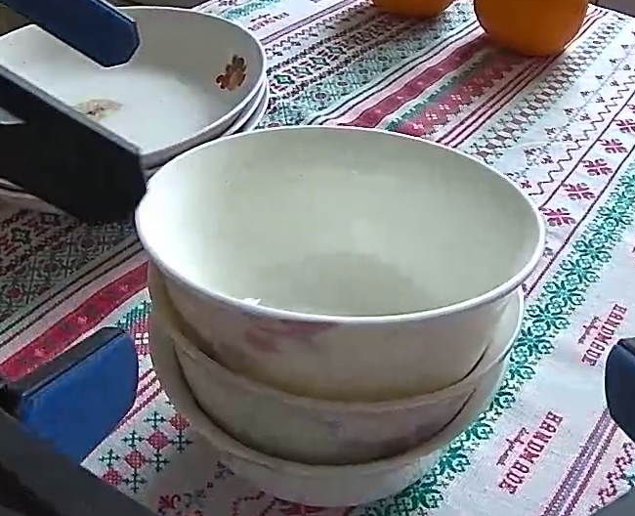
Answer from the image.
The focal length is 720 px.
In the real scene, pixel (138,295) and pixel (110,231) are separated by 47 millimetres, point to point.
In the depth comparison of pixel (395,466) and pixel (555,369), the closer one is pixel (395,466).
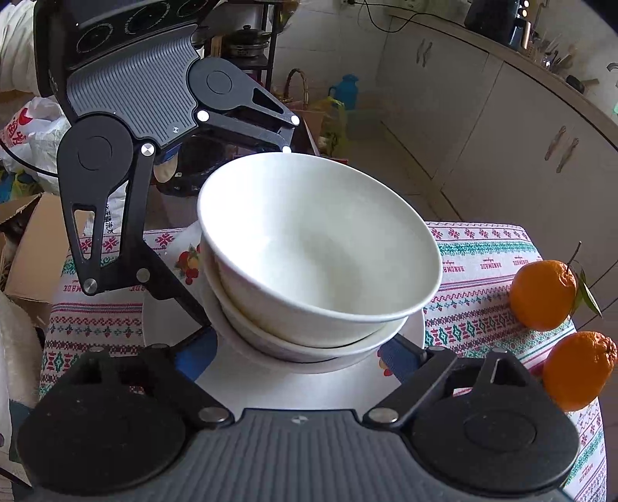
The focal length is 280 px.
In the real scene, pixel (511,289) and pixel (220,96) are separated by 323 millimetres, point to point.
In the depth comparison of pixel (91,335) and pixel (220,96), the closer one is pixel (220,96).
